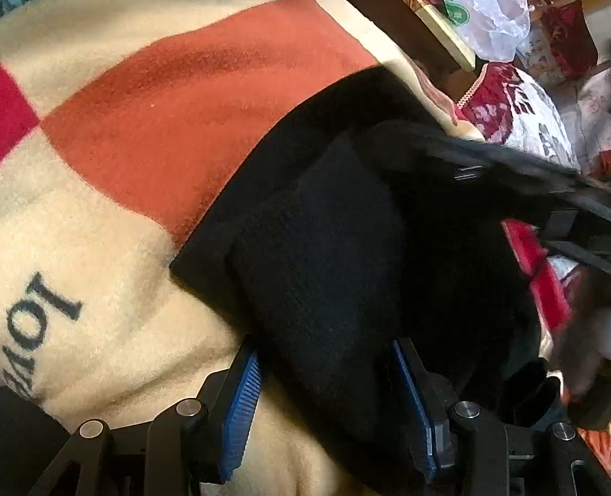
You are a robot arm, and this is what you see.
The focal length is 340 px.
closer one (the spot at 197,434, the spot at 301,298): the spot at 197,434
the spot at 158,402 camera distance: 3.8in
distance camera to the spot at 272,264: 4.1in
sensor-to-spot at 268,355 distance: 4.4in
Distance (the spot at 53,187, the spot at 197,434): 3.7in
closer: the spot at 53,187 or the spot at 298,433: the spot at 53,187
